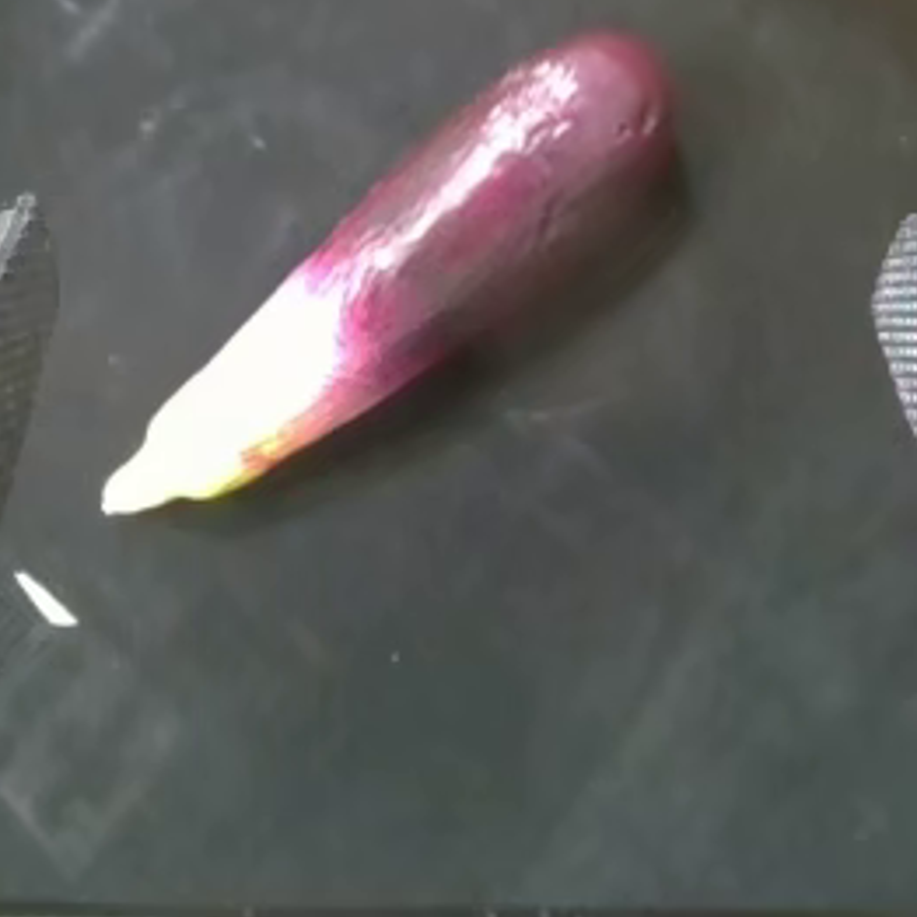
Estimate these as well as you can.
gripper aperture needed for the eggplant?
approximately 1.6 in

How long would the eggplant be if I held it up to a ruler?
approximately 6.4 in

